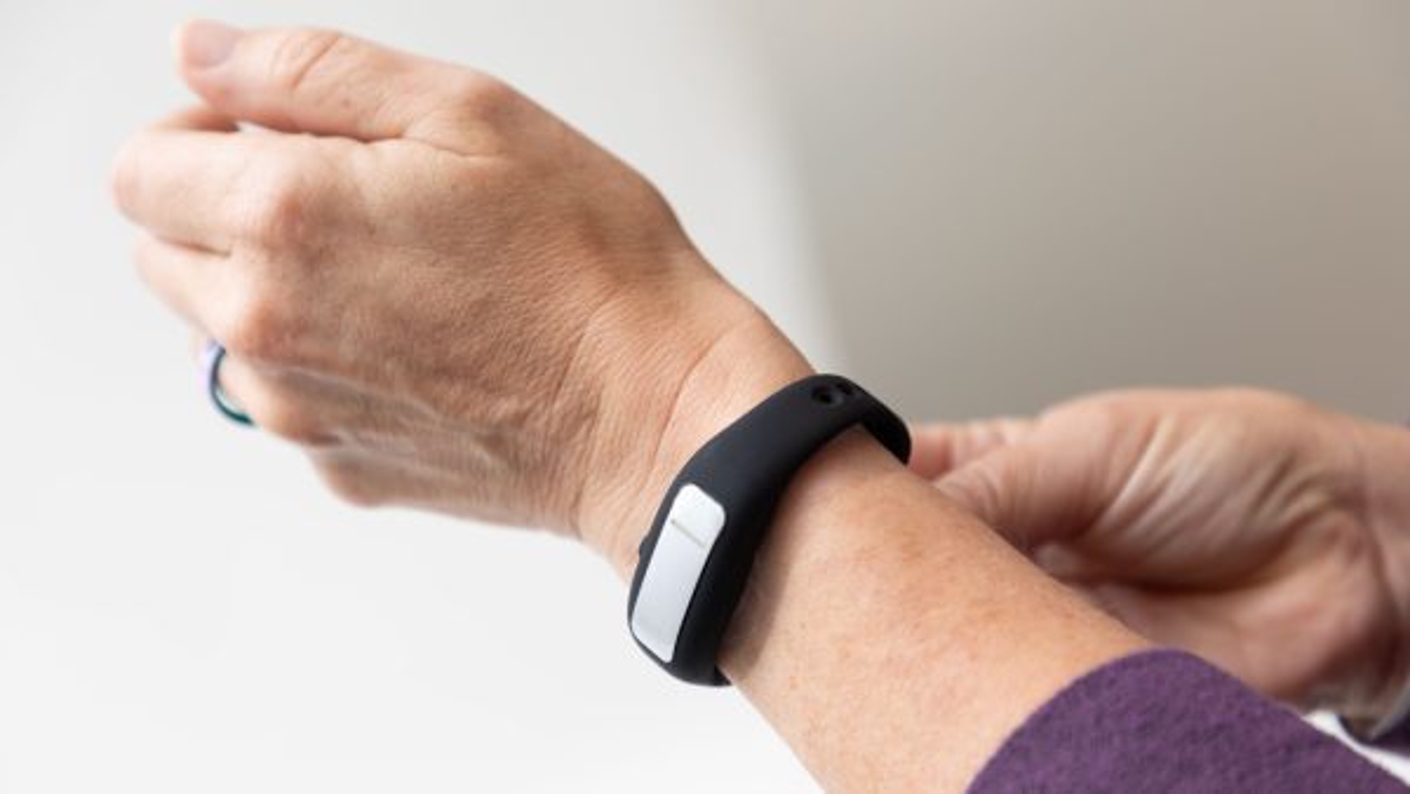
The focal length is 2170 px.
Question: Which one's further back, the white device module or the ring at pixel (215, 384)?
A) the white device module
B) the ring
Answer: B) the ring

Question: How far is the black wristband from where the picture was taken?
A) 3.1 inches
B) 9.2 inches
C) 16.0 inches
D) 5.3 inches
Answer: C) 16.0 inches

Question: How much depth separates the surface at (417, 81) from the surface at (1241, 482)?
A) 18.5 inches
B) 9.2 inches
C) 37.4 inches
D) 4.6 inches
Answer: D) 4.6 inches

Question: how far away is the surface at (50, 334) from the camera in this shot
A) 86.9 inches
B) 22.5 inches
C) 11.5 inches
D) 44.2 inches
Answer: B) 22.5 inches

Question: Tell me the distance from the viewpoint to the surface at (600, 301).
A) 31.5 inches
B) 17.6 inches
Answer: B) 17.6 inches

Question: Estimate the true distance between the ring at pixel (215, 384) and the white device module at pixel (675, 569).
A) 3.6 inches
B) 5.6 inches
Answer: B) 5.6 inches

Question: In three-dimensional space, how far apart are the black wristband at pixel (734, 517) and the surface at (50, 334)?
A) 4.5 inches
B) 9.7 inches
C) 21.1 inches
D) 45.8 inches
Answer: B) 9.7 inches

